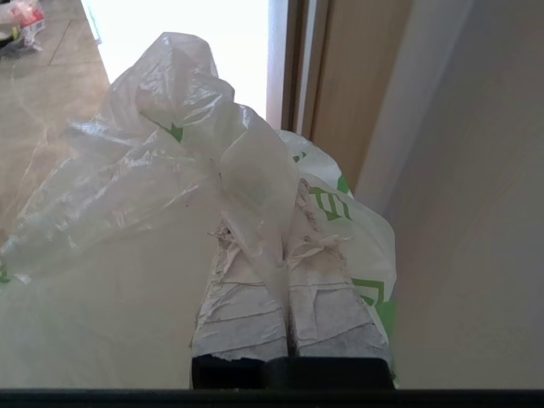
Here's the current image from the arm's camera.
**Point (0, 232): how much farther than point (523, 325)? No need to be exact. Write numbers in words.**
Five hundred forty-seven millimetres.

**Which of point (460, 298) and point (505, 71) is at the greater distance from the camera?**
Point (460, 298).

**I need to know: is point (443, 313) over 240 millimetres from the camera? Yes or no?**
Yes.

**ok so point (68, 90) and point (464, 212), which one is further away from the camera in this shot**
Point (68, 90).

